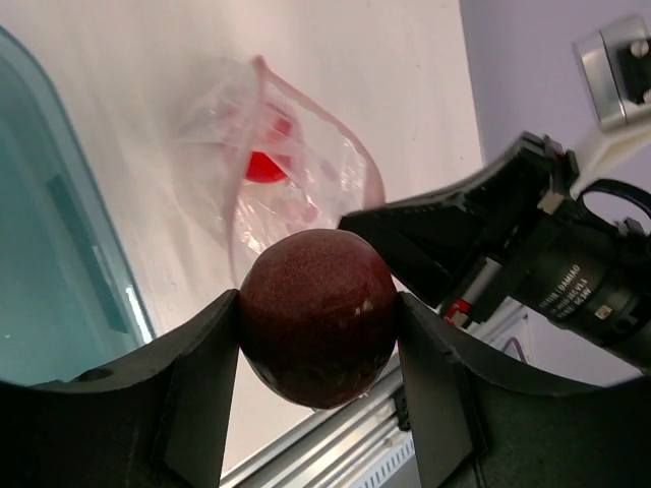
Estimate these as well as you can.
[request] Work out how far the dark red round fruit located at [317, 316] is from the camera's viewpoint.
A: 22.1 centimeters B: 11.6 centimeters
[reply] B
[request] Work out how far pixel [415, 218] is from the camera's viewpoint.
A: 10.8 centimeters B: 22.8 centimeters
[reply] B
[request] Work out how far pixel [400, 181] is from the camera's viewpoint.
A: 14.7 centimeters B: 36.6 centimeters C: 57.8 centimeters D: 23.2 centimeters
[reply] C
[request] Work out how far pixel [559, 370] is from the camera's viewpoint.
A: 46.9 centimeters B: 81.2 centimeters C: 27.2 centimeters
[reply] B
